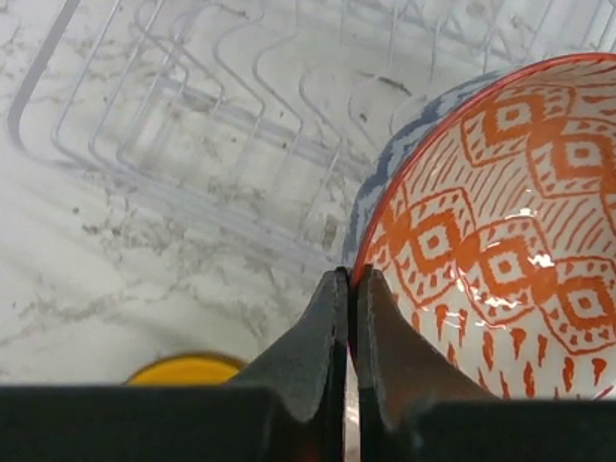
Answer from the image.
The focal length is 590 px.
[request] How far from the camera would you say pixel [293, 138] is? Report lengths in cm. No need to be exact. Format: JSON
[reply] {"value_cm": 42}
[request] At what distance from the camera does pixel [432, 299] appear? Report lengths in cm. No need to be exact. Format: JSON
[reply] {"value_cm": 19}
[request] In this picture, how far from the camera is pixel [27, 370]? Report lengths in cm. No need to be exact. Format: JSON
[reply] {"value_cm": 43}
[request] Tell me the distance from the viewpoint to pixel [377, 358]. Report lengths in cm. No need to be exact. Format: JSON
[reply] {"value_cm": 9}
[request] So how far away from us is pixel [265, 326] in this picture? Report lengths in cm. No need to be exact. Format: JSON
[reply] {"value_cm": 41}
